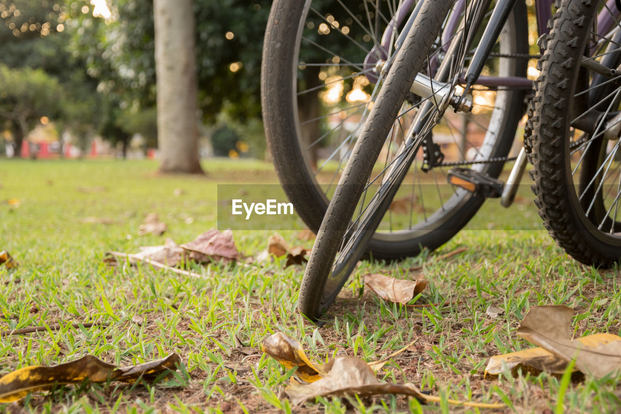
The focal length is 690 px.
- How far away from the viewer does the bicycle pedal sit, in cm? Roughly is fine.
- 105 centimetres.
- Find the real distance, not the image one, between the bicycle pedal @ x=476, y=182 and the brown leaf on grass @ x=348, y=382. Measure in cm. Roughly is fine.
- 48 centimetres.
- Please tell me the depth of the brown leaf on grass @ x=348, y=382 as seen from the camera. Measure in cm. Roughly is fine.
- 68 centimetres.
- I'd like the distance from the camera to the yellow dried leaf @ x=394, y=288. Measure in cm. Roughly is fine.
- 93 centimetres.
- In terms of distance from the camera, does the surface at x=546, y=89 exceed the dry fallen leaf @ x=339, y=374?
- Yes.
- Distance, the dry fallen leaf @ x=339, y=374 to the yellow dried leaf @ x=394, y=288, in cm? Roughly is fine.
- 27 centimetres.
- How far off is the surface at x=546, y=89 from the surface at x=43, y=302, in cm? Roughly is fine.
- 71 centimetres.
- Can you measure the surface at x=404, y=292 to the surface at x=548, y=190, in cm? Roughly is fine.
- 22 centimetres.
